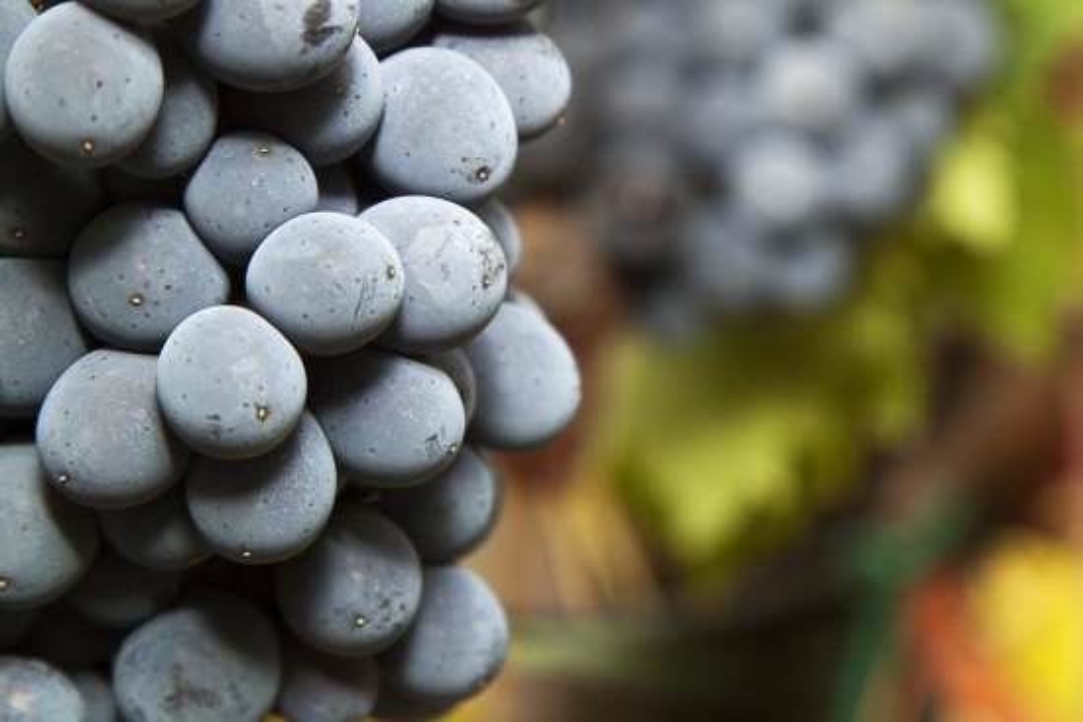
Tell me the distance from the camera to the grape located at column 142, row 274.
200 mm

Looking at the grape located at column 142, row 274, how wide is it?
14 mm

